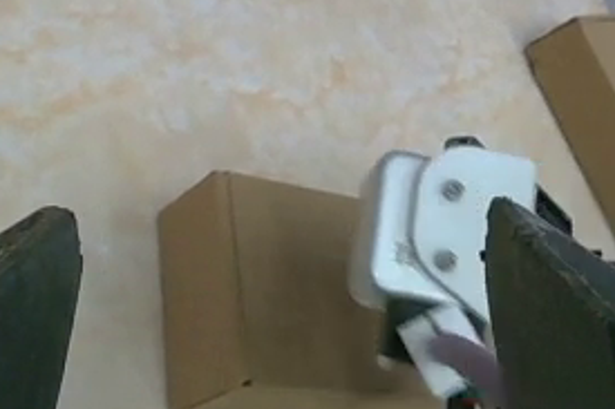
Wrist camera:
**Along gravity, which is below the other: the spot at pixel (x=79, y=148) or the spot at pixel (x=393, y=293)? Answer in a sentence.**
The spot at pixel (x=79, y=148) is lower.

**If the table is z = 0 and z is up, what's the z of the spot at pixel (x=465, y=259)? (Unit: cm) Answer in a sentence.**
It's 18.3 centimetres up.

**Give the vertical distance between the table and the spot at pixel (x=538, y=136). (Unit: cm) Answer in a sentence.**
Its height is 0.0 centimetres.

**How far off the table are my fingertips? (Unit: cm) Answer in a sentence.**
The tips are 21.5 centimetres up.

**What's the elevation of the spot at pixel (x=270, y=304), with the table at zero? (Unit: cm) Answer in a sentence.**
It's 5.7 centimetres up.

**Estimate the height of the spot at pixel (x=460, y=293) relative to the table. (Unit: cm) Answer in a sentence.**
It's 18.0 centimetres up.

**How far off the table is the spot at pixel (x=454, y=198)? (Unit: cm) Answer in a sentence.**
Its height is 18.5 centimetres.

